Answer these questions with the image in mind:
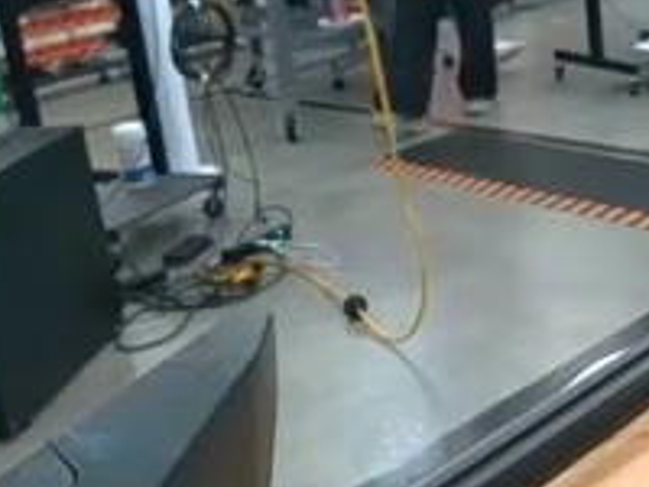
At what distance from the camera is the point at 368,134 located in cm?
417.1

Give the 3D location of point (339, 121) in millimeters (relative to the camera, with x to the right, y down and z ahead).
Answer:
(67, -522, 4470)

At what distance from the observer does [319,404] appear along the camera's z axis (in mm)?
2270

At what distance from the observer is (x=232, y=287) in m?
3.02

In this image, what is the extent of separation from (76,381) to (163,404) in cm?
264.5

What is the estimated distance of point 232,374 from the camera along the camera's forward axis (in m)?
0.09

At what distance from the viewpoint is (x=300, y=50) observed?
4935 millimetres

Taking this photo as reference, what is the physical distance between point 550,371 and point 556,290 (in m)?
0.48

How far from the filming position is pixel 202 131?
155.37 inches

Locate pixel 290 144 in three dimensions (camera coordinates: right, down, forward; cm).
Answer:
(-13.2, -40.4, 425.9)

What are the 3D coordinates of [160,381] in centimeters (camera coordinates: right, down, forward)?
(-1.3, 1.1, 8.8)

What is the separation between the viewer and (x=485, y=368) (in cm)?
228.3

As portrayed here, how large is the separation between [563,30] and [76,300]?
3144 millimetres

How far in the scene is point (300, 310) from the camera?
273.5 cm

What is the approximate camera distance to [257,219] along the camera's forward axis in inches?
135.48
